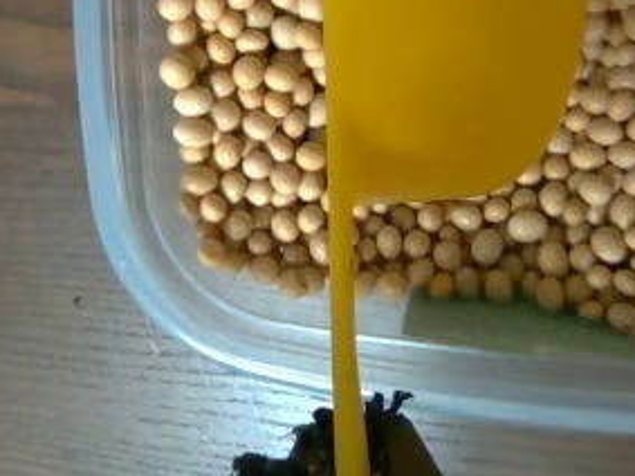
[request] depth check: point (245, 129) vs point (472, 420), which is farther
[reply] Point (472, 420)
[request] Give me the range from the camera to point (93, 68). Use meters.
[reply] Around 0.137 metres
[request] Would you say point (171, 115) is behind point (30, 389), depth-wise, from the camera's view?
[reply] No
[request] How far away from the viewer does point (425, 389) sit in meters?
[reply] Around 0.145 metres
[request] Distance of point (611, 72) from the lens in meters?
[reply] Around 0.143 metres
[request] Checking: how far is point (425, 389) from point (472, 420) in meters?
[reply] Around 0.091 metres
